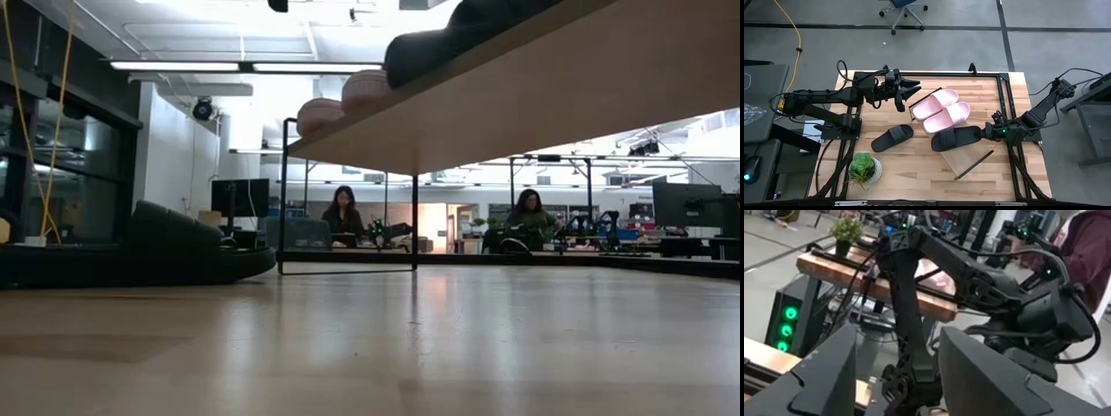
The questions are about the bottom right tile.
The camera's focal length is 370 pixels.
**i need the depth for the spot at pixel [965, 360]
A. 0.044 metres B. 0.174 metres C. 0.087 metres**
C

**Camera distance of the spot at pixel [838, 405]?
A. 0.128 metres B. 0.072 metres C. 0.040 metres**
B

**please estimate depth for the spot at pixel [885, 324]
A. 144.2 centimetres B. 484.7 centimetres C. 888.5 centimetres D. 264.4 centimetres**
D

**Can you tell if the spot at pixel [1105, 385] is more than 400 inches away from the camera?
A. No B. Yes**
A

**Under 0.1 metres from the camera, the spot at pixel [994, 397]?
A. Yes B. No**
A

